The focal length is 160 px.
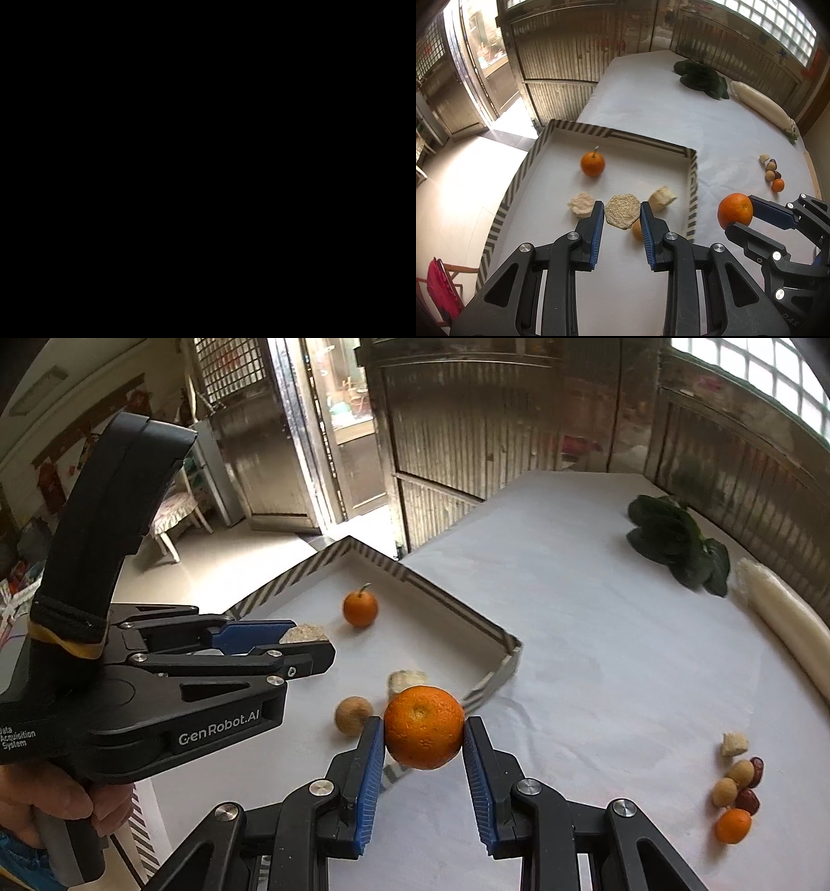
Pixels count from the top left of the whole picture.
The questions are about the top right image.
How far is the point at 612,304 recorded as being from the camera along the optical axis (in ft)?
0.434

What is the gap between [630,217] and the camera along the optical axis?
111 millimetres

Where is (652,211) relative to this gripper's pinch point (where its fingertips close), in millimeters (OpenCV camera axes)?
(38, 16, 56)

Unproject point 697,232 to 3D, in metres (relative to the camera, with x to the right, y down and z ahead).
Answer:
(0.101, 0.084, 0.183)

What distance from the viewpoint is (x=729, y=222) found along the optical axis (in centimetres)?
9.6

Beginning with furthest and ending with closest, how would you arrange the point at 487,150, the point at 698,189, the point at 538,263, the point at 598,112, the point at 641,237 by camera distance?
1. the point at 487,150
2. the point at 598,112
3. the point at 698,189
4. the point at 641,237
5. the point at 538,263

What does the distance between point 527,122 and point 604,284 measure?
1.614m

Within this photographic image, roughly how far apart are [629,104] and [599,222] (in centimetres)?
26.6

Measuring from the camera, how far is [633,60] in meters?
0.428

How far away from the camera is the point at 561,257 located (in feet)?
0.200

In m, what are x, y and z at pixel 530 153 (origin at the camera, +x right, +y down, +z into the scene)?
(-0.123, -0.021, 0.191)

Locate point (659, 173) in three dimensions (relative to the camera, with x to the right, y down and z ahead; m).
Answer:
(0.054, 0.007, 0.221)

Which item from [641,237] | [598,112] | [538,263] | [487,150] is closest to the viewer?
[538,263]

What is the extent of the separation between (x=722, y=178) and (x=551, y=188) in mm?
264

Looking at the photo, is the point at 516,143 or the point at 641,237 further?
the point at 516,143

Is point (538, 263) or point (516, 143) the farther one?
point (516, 143)

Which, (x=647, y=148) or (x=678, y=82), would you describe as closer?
(x=647, y=148)

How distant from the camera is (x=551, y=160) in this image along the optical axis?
0.222 metres

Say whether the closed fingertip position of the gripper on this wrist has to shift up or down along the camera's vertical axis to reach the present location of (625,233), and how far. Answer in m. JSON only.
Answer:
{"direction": "down", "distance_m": 0.043}

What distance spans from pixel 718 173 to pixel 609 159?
179 mm

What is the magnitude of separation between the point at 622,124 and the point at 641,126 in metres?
0.034

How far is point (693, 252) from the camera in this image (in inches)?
2.72

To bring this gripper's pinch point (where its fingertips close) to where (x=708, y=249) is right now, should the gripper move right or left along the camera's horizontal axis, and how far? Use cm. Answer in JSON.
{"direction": "right", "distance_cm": 4.8}

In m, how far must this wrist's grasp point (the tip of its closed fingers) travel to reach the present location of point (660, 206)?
0.065

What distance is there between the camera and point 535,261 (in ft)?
0.201

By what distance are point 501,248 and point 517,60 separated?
98.1 cm

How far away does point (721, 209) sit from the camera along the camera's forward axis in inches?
4.16
